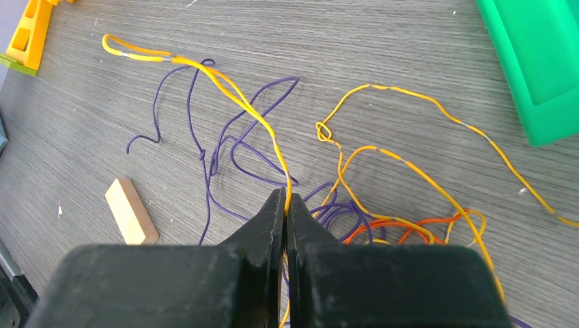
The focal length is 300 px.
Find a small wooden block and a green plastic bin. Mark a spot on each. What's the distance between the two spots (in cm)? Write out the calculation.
Small wooden block: at (135, 225), depth ≈ 26.0 cm
Green plastic bin: at (531, 25), depth ≈ 12.1 cm
Offset across the image ≈ 26.2 cm
Depth offset = 26.0 − 12.1 = 13.9 cm
Distance = √(offset across the image² + depth offset²) = √(26.2² + 13.9²) = 29.7 cm
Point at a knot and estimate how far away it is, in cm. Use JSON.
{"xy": [322, 137], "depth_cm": 20.1}
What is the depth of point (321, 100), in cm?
20.7
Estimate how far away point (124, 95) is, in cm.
32.6
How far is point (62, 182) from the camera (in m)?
0.361
